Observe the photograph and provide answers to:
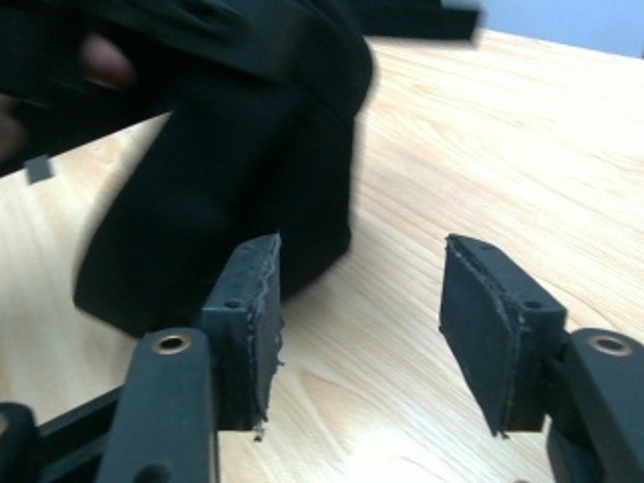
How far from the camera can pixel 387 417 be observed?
0.631 feet

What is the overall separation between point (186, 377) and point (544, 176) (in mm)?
312

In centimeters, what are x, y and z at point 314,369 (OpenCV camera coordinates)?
(-0.3, 6.3, 21.5)

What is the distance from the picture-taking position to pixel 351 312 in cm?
23.9

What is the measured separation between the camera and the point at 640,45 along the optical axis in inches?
45.81

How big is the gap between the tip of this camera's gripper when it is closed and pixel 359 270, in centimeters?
14.9

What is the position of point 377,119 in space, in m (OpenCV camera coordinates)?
(0.051, -0.112, 0.402)

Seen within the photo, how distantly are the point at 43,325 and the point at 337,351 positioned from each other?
17.7cm

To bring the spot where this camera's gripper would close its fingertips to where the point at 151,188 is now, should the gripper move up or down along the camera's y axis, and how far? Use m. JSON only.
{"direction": "up", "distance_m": 0.025}

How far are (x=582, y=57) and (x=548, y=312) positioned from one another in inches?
19.57

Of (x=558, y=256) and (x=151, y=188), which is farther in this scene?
(x=558, y=256)

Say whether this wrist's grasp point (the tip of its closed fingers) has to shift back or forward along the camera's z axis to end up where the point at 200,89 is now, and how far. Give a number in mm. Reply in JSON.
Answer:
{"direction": "forward", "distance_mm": 30}

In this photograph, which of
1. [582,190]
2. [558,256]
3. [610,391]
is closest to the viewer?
[610,391]

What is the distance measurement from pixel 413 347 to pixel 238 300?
0.160 metres

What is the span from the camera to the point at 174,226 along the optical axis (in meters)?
0.157

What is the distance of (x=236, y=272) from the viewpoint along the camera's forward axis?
8.6 centimetres

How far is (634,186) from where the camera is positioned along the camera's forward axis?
0.951ft

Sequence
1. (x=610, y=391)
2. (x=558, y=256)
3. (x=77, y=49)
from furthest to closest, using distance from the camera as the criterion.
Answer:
(x=558, y=256)
(x=77, y=49)
(x=610, y=391)

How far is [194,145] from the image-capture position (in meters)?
0.149

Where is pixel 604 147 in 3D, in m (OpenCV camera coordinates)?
(0.214, -0.071, 0.327)

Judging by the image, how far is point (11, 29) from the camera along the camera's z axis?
0.118 m

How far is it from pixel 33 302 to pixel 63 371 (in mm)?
68

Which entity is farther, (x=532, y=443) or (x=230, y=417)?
(x=532, y=443)

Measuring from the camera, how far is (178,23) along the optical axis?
0.125m

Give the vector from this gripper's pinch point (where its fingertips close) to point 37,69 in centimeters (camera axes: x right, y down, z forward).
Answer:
(-9.0, -5.5, 1.1)

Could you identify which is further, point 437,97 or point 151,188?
point 437,97
